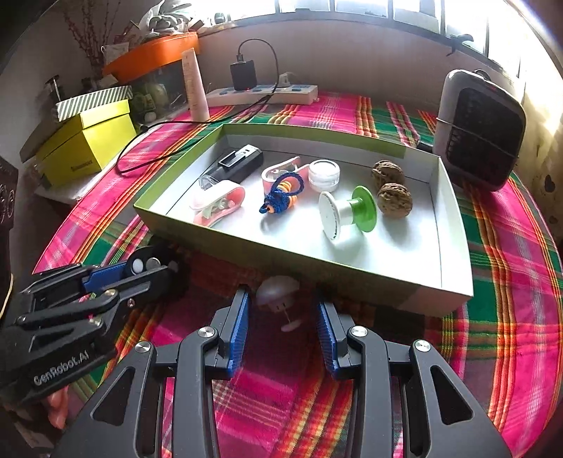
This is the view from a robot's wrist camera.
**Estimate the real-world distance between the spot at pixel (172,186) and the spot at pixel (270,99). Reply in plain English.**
The 3D distance between the spot at pixel (172,186) and the spot at pixel (270,99) comes to 11.4 inches.

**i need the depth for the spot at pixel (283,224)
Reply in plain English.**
Looking through the camera, the spot at pixel (283,224) is about 6.5 inches away.

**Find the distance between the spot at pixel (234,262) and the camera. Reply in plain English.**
The spot at pixel (234,262) is at a depth of 5.7 inches.

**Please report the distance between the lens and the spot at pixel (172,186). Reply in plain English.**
Relative to the camera, the spot at pixel (172,186) sits at a depth of 7.2 inches.

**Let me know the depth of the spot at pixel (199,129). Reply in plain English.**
The range from the camera to the spot at pixel (199,129) is 12.5 inches.

